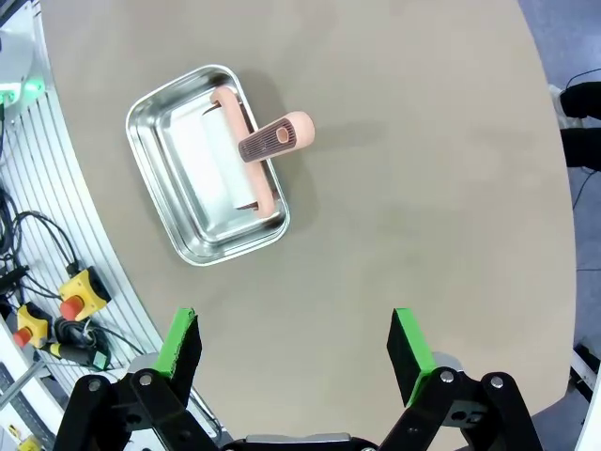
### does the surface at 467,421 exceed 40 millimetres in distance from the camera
yes

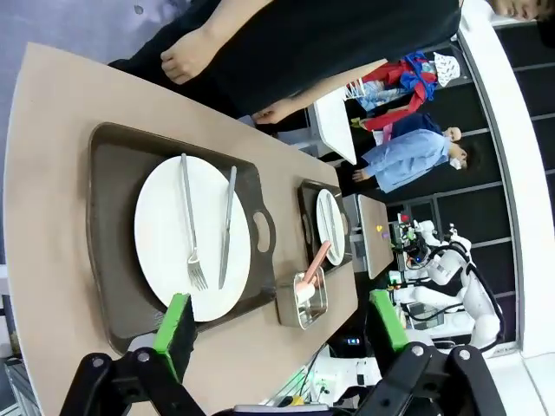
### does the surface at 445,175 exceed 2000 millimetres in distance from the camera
yes

